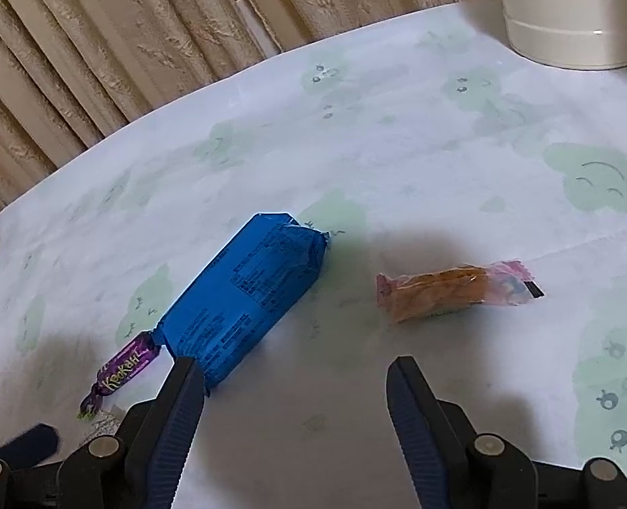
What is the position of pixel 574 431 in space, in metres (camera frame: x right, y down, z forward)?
(0.087, 0.058, 0.108)

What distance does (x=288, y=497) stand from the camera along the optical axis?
133 mm

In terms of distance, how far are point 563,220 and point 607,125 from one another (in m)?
0.083

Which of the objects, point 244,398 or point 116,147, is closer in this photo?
point 244,398

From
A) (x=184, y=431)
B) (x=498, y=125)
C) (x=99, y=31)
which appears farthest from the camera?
(x=99, y=31)

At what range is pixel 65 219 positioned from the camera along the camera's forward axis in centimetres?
41.8

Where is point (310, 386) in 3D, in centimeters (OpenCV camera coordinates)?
(-0.1, 5.4, 16.3)

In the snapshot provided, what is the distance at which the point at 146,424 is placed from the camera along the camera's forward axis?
0.082 meters

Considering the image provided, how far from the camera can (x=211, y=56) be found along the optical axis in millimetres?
756

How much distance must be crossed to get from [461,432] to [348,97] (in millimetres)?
284

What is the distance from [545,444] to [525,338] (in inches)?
1.65

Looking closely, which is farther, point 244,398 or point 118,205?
point 118,205

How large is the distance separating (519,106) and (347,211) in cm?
13.2

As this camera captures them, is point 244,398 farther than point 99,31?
No

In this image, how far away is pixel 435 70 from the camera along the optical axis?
0.291 metres

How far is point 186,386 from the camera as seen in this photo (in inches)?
3.92

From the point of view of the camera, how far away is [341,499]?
0.414 feet

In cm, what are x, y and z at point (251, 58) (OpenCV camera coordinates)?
(-11.9, -39.4, 75.7)

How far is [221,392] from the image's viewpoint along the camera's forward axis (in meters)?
0.178

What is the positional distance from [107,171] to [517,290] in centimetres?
43.7

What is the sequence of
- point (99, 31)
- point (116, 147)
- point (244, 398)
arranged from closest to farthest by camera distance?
point (244, 398)
point (116, 147)
point (99, 31)

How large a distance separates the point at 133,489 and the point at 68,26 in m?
0.899

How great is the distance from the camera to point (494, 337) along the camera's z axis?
0.144m
